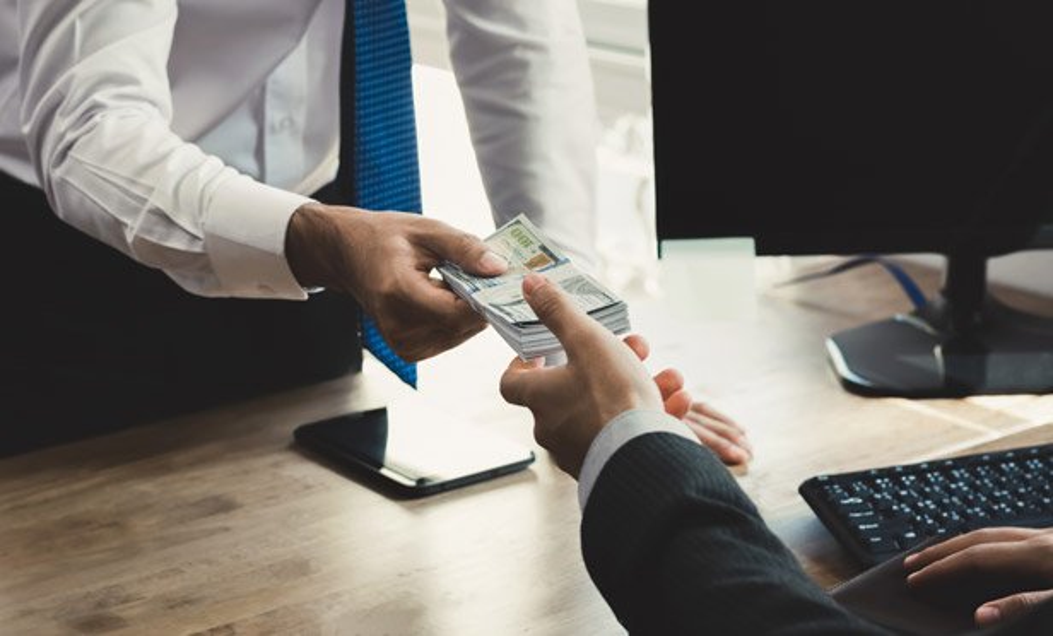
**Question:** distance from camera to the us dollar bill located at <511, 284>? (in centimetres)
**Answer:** About 158.1 centimetres.

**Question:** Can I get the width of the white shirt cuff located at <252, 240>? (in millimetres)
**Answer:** About 80 millimetres.

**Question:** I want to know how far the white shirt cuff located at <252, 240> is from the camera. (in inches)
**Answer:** About 66.5 inches.

